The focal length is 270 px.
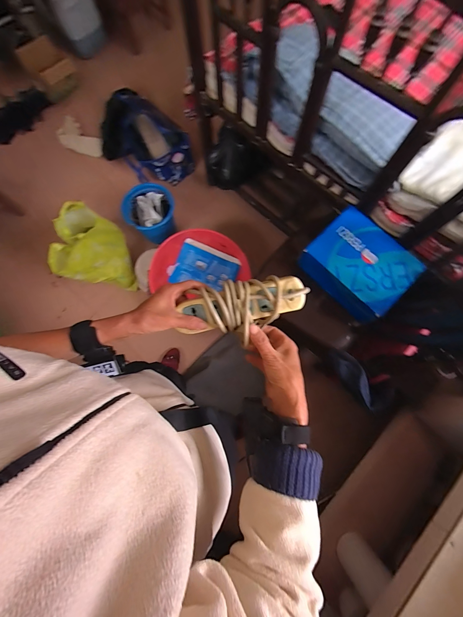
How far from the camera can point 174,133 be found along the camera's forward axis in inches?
48.17

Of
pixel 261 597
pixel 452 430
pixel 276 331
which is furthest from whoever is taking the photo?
pixel 452 430

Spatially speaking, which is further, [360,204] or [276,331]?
[360,204]

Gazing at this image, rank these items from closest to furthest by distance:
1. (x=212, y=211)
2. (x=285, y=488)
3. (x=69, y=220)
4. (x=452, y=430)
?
(x=285, y=488), (x=452, y=430), (x=69, y=220), (x=212, y=211)

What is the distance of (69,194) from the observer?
1437 millimetres

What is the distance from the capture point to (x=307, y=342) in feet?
3.995

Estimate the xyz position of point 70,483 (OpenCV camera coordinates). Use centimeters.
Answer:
(-10.7, 11.7, 18.1)

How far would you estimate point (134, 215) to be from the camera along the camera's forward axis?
126.1 centimetres

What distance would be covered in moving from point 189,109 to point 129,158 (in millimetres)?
440

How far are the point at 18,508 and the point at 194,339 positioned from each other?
3.852 ft

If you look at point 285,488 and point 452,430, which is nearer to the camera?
point 285,488

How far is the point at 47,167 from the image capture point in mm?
1404

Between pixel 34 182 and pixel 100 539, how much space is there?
1.734 metres

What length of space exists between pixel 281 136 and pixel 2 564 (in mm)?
1062

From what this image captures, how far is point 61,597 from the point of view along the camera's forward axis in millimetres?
141

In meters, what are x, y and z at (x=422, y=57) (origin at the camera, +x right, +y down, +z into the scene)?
(0.362, -0.476, 0.516)

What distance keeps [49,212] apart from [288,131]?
1.258m

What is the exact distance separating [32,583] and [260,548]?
0.755 feet

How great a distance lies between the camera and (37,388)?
0.233m

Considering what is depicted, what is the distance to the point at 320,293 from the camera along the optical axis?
0.980m

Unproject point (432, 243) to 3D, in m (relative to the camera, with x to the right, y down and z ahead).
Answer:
(0.603, -0.195, 0.815)

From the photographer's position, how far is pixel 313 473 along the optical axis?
0.329m

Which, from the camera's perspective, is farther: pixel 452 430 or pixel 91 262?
pixel 91 262
